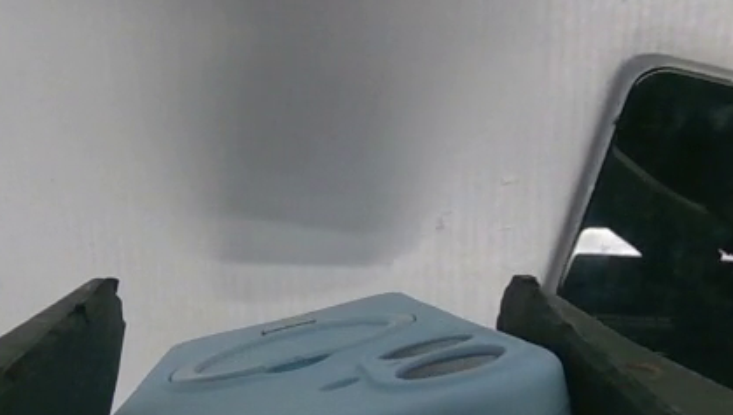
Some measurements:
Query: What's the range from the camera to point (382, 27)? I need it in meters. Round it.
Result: Around 0.24 m.
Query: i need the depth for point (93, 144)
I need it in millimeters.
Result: 260 mm from the camera.
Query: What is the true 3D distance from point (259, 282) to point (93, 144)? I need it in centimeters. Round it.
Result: approx 8 cm
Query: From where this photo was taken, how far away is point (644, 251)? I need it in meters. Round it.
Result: That's 0.25 m.
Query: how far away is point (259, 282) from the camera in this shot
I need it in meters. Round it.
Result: Looks like 0.27 m.
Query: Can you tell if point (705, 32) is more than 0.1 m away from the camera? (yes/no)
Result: yes
